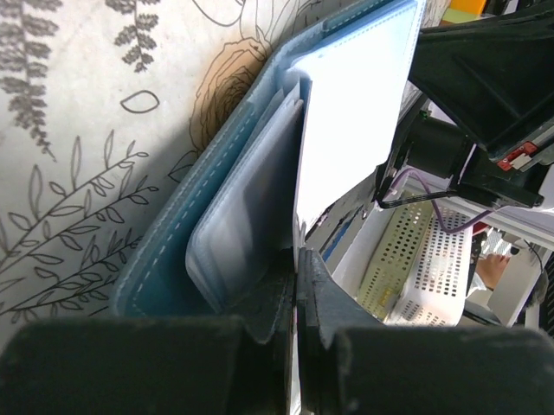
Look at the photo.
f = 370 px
(1) What is the distance between the camera and the spot at (350,179), in m? A rough figure will do. Answer in JSON.
Solution: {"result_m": 0.18}
(2) how far apart the spot at (78,98) and the spot at (350,179)
(Unit: m) A rough figure will do. Answer in JSON.
Solution: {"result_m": 0.13}
(3) Depth estimate for the spot at (254,302), please. (Unit: m) A rough figure will do. Answer in JSON.
Solution: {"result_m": 0.09}
(4) How far back from the spot at (78,98) is the spot at (433,260) along the optical axis, in m? A rough figure will do. Answer in JSON.
Solution: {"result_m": 0.70}
(5) What is the depth value of the spot at (349,156), in m? A rough figure will do. Answer in JSON.
Solution: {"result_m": 0.17}
